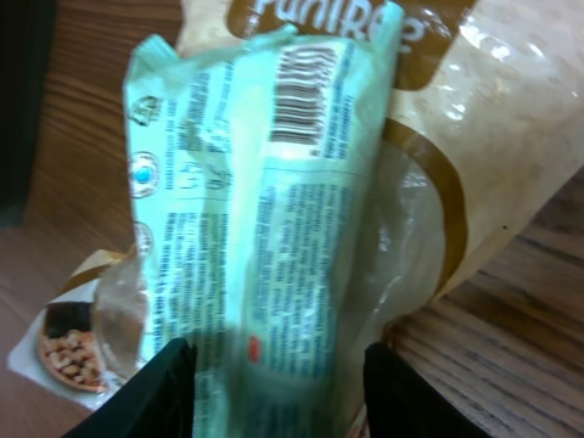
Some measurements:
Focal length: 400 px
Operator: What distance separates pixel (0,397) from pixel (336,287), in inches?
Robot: about 14.0 inches
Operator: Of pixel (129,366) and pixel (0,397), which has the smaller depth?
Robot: pixel (129,366)
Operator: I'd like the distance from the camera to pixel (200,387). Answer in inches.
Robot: about 3.6 inches
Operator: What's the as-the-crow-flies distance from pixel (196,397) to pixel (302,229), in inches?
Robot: about 1.9 inches
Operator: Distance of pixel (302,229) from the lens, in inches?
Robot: about 3.2 inches
